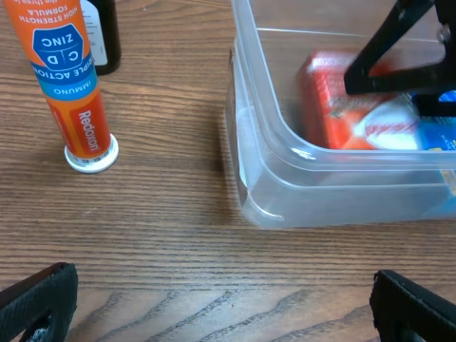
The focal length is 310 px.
Query: If someone wants the gripper to back off from the dark bottle located at (109,32), which way, right or left, should they move it in the camera's view?
Result: right
Query: Suppose the dark bottle located at (109,32) gets flicked horizontally so it leaves the picture as soon as possible. Does it go left or right?
Result: left
